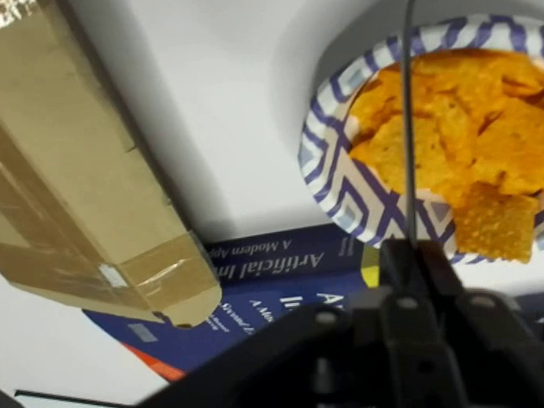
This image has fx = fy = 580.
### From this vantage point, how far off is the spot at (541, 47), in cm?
20.5cm

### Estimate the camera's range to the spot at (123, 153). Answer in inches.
10.7in

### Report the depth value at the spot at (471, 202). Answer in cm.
30.1cm

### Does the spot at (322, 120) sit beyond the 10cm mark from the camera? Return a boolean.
true

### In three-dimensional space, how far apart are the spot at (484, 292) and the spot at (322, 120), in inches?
5.5in

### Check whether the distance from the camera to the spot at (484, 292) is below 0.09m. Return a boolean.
false

